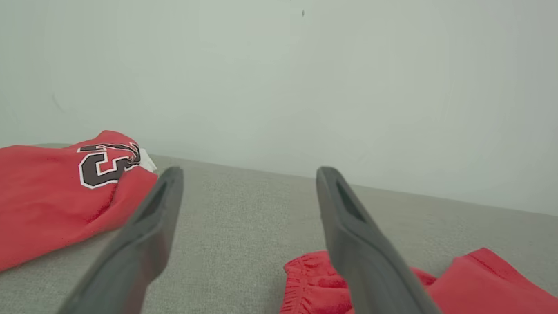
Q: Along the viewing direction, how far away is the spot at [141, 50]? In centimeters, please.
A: It's about 53.5 centimeters away.
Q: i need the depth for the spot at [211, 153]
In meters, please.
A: I'd estimate 0.625 meters.
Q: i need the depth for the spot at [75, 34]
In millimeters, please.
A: Maybe 509 millimeters.
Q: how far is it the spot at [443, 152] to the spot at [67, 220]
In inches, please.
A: About 26.2 inches.
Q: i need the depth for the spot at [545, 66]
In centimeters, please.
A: I'd say 66.3 centimeters.
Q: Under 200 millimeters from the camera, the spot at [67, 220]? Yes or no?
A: no
